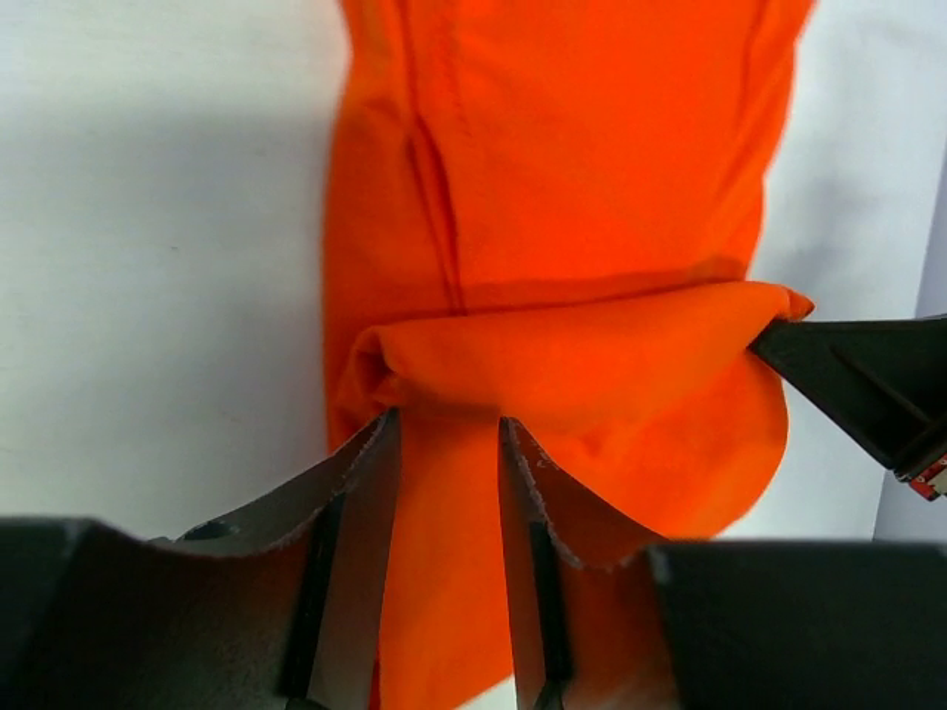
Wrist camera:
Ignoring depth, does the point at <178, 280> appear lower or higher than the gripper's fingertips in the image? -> higher
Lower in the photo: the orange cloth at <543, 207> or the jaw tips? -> the jaw tips
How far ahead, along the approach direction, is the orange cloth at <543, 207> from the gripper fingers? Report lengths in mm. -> 80
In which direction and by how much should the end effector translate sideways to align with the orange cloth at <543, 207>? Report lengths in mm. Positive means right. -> +29
